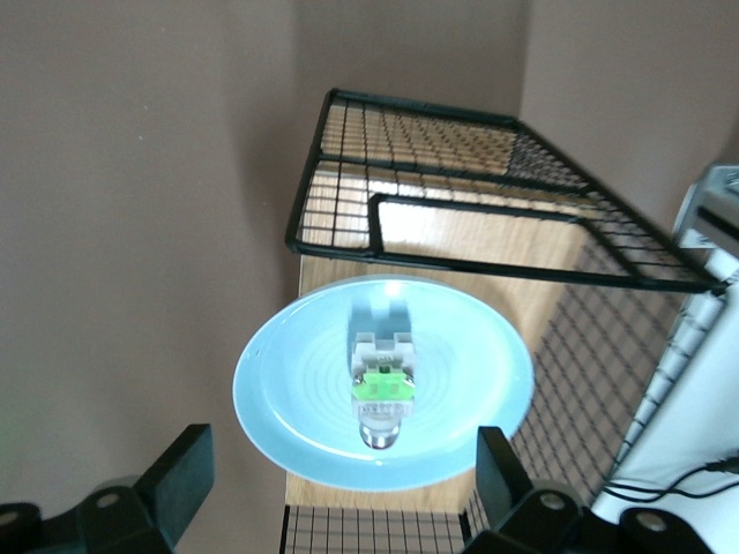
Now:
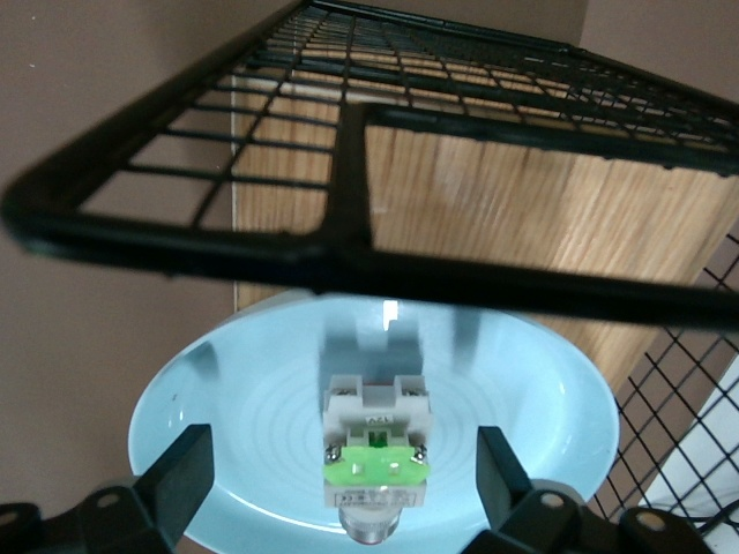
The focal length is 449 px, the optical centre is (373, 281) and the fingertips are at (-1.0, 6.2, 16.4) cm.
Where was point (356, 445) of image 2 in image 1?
[372, 372]
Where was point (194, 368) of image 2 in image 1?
[272, 333]
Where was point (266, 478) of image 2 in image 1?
[309, 412]
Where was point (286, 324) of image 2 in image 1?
[330, 303]
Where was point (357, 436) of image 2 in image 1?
[372, 368]
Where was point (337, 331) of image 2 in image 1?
[359, 307]
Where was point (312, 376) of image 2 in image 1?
[343, 337]
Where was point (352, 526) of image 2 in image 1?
[369, 434]
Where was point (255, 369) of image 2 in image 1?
[309, 333]
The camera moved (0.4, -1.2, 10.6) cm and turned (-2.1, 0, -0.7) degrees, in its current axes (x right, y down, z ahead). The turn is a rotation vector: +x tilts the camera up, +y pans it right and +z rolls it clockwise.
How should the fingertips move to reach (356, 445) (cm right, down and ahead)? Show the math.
Same point in image 1: (372, 372)
Lens distortion: small
Corrected for the turn = (372, 372) rotated by (2.1, 0, 0.7) degrees = (371, 355)
Shift in y = 355 - 445 = -90 px
Pixels from centre = 355 - 281 = 74 px
Depth = (focal length * move down - pixels from centre * move ahead) / shift = (449 * (-1.2) - 74 * 10.6) / (-90) = (-538.8 - 784.4) / (-90) = -1323.2 / (-90) = 14.7 cm
Right of the camera = (x - centre x) * depth / focal length = (356 - 373) * 14.7 / 449 = -0.6 cm
Down from the camera = (y - centre y) * depth / focal length = (445 - 281) * 14.7 / 449 = 5.4 cm
From the fingertips = (right, down, depth) - fingertips = (-0.6, 5.4, 14.7) - (-1.0, 6.2, 16.4) = (0.4, -0.8, -1.7) cm
Is that point where the fingertips would close? yes
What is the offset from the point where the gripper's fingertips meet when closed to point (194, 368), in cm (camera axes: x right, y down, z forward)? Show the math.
Same point in image 1: (272, 333)
Lens distortion: small
Corrected for the turn = (272, 333) rotated by (2.1, 0, 0.7) degrees = (272, 315)
Shift in x = 272 - 194 = 78 px
Pixels from centre = 272 - 373 = -101 px
Depth = (focal length * move right - pixels from centre * move ahead) / shift = (449 * 0.4 - (-101) * 10.6) / 78 = (179.6 - (-1070.6)) / 78 = 1250.2 / 78 = 16.0 cm
Right of the camera = (x - centre x) * depth / focal length = (194 - 373) * 16.0 / 449 = -6.4 cm
Down from the camera = (y - centre y) * depth / focal length = (368 - 281) * 16.0 / 449 = 3.1 cm
From the fingertips = (right, down, depth) - fingertips = (-6.4, 3.1, 16.0) - (-1.0, 6.2, 16.4) = (-5.4, -3.1, -0.4) cm
Is that point where the fingertips would close? no
